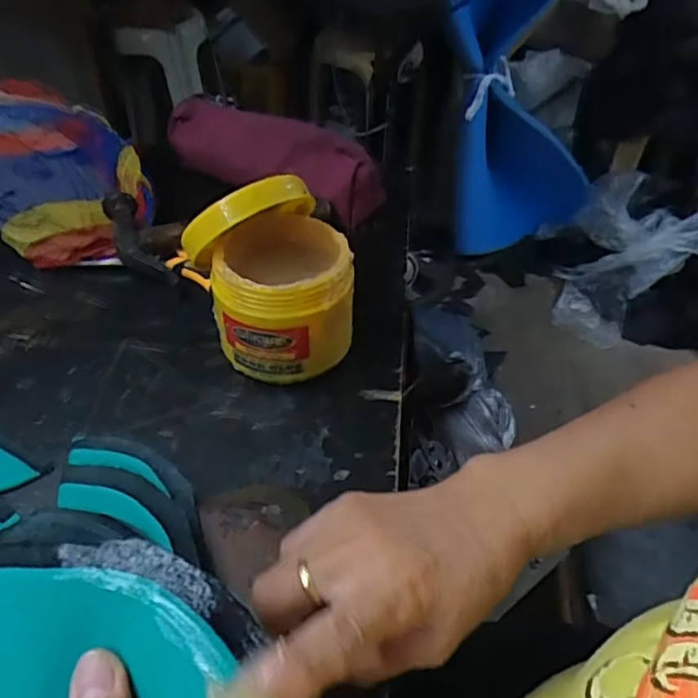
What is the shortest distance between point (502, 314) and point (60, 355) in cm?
131.2

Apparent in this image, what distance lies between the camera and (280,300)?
374mm

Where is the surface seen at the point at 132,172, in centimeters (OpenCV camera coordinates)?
(-20.0, -16.3, 56.1)

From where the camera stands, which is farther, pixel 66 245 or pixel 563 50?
pixel 563 50

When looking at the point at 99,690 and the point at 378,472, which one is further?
the point at 378,472

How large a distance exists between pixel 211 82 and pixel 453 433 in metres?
1.393

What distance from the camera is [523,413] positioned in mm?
1353

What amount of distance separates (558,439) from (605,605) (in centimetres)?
32.2

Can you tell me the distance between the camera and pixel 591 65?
158.1cm

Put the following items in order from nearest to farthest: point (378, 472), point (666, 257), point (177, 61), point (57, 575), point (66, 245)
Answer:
point (57, 575), point (378, 472), point (66, 245), point (666, 257), point (177, 61)

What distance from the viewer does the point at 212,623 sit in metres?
0.207

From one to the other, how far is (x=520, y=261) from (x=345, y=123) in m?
0.910

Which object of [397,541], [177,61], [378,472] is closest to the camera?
[397,541]

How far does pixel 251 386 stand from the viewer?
42.8cm

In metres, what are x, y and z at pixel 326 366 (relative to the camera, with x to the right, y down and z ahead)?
(-0.016, 0.012, 0.427)

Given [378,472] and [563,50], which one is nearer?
[378,472]

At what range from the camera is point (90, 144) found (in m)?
0.585

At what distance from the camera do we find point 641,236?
1531mm

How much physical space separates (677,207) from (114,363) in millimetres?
1478

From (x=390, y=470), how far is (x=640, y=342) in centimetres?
129.9

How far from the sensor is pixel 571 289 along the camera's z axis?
162.8cm

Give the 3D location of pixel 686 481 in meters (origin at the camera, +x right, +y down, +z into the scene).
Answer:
(0.176, 0.069, 0.317)

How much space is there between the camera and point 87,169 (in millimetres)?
571
